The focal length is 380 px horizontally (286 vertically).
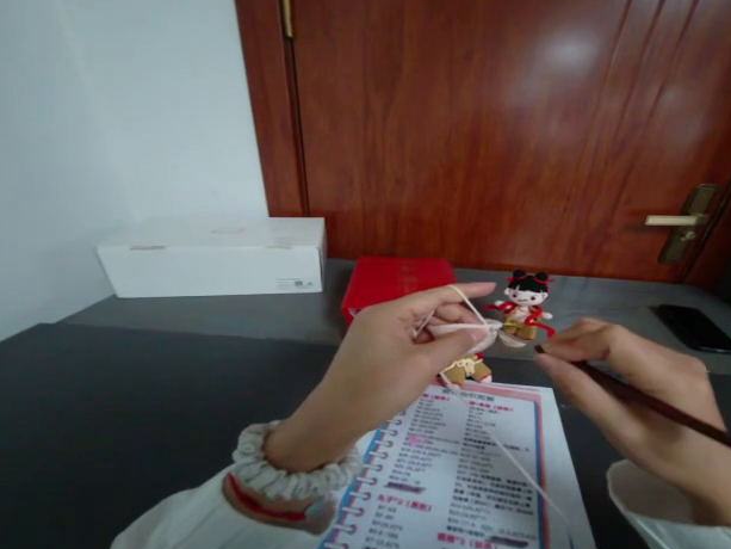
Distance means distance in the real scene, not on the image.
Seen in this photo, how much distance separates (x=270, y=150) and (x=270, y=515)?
83.7cm

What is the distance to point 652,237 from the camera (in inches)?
30.12

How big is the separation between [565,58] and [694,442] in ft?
2.67

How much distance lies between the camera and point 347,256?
98.4cm

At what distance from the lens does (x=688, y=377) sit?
5.12 inches

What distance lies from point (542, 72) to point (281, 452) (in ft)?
2.79

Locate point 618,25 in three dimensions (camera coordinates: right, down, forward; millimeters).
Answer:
(432, -572, 591)

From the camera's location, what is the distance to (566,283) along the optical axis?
2.768 feet

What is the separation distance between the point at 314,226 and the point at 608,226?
656mm

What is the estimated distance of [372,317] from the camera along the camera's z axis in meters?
0.21

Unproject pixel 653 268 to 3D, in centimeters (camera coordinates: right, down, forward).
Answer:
(69.8, -2.0, 81.1)

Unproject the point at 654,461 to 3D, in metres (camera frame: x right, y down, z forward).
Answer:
(0.124, 0.108, 0.142)

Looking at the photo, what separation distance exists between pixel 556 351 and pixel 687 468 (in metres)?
0.08

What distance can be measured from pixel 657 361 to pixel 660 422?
1.47 inches

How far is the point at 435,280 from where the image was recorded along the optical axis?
26.45 inches

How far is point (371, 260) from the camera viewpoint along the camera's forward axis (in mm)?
690

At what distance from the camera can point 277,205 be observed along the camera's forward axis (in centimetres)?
92.0

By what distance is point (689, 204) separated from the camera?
70.1cm
